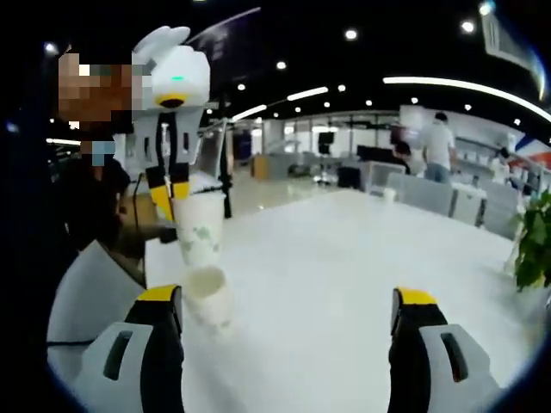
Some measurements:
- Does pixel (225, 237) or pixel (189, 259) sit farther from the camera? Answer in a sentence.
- As for pixel (225, 237) and pixel (189, 259), the farther away is pixel (225, 237).
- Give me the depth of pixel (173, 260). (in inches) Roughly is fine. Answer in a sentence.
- The camera is separated from pixel (173, 260) by 17 in.
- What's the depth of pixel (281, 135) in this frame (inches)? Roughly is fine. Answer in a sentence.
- From where the picture was taken, pixel (281, 135) is about 228 in away.
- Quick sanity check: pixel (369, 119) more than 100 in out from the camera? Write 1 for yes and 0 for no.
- 1
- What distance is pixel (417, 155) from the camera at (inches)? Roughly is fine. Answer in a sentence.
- From where the picture was taken, pixel (417, 155) is about 90 in away.
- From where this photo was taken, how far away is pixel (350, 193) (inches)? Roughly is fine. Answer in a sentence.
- Looking through the camera, pixel (350, 193) is about 44 in away.
